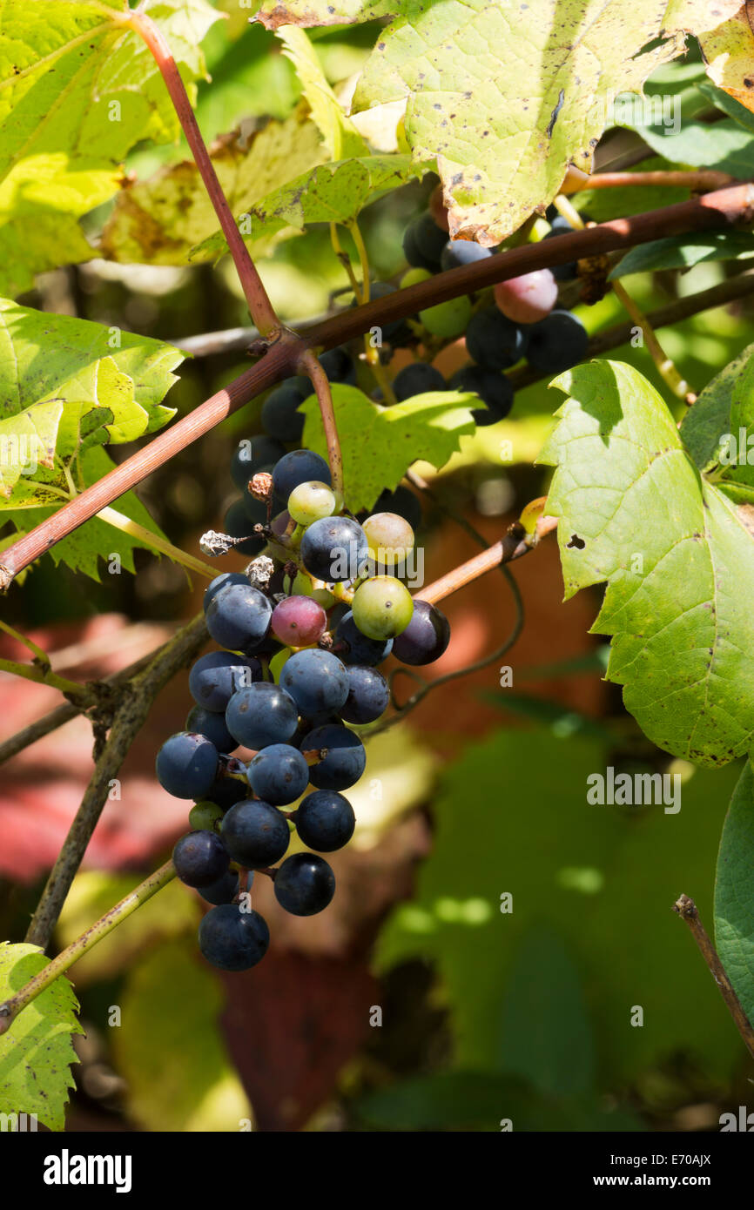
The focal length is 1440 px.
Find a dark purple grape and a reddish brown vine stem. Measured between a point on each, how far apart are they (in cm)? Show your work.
Dark purple grape: at (222, 678), depth ≈ 27.3 cm
Reddish brown vine stem: at (207, 176), depth ≈ 30.7 cm
Offset in the image plane ≈ 10.5 cm
Depth offset = 30.7 − 27.3 = 3.4 cm
Distance = √(offset in the image plane² + depth offset²) = √(10.5² + 3.4²) = 11.0 cm
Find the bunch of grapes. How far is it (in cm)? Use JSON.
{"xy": [287, 692], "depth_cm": 26.4}
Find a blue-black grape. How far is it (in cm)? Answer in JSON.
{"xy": [232, 937], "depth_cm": 27.1}
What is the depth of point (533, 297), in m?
0.349
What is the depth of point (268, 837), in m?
0.258
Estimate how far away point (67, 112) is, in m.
0.370
